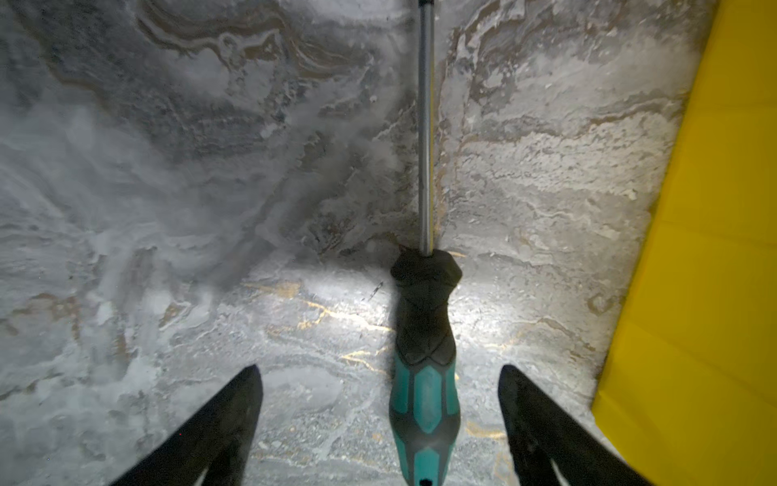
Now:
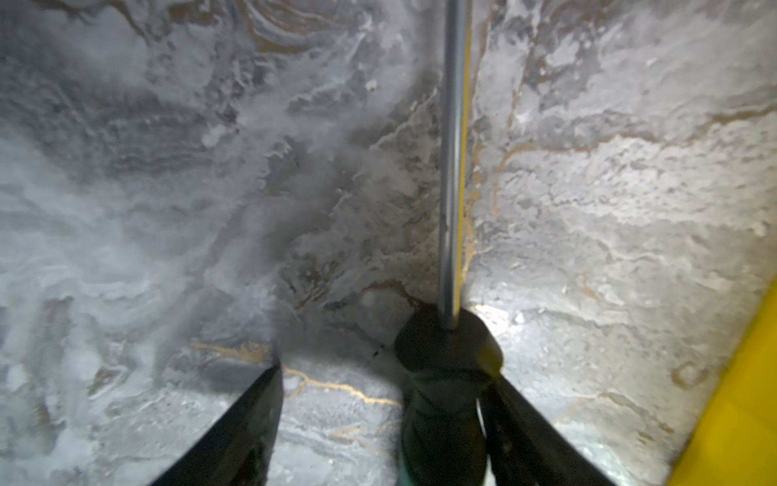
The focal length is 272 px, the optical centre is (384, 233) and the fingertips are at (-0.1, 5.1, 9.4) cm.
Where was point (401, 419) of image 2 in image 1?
[395, 342]
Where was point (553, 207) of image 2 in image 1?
[495, 179]
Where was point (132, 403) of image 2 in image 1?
[191, 333]
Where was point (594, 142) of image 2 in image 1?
[518, 136]
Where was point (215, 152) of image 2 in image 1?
[268, 141]
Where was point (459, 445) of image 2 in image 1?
[437, 330]
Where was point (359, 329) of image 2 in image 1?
[364, 270]
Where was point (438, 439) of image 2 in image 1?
[421, 330]
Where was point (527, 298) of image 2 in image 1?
[481, 245]
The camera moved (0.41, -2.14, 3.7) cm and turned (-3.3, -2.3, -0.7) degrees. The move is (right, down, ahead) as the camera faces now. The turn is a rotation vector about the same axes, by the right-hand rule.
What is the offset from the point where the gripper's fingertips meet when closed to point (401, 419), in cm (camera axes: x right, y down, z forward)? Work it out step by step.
In image 1: (395, 342)
Lens distortion: small
With the camera's turn undone = (395, 342) rotated by (3.3, 2.3, 0.7) degrees = (404, 325)
Shift in y = 325 - 419 = -94 px
Pixels from centre = 325 - 233 = 92 px
Depth = (focal length * move down - pixels from centre * move ahead) / shift = (272 * (-2.14) - 92 * 3.7) / (-94) = (-582.08 - 340.4) / (-94) = -922.48 / (-94) = 9.8 cm
Right of the camera ≈ 0.6 cm
Down from the camera ≈ 6.3 cm
From the fingertips = (right, down, depth) - fingertips = (0.6, 6.3, 9.8) - (-0.1, 5.1, 9.4) = (0.7, 1.2, 0.4) cm
Is that point where the fingertips would close? maybe
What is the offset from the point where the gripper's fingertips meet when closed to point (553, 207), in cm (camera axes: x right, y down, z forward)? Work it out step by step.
In image 1: (495, 179)
Lens distortion: small, but non-square pixels can throw off triangulation
Depth by eye ≈ 8.2 cm
Right of the camera = (x - centre x) * depth / focal length = (553 - 384) * 8.2 / 272 = 5.1 cm
Down from the camera = (y - centre y) * depth / focal length = (207 - 233) * 8.2 / 272 = -0.8 cm
From the fingertips = (right, down, depth) - fingertips = (5.1, -0.8, 8.2) - (-0.1, 5.1, 9.4) = (5.2, -5.9, -1.2) cm
Is that point where the fingertips would close? no
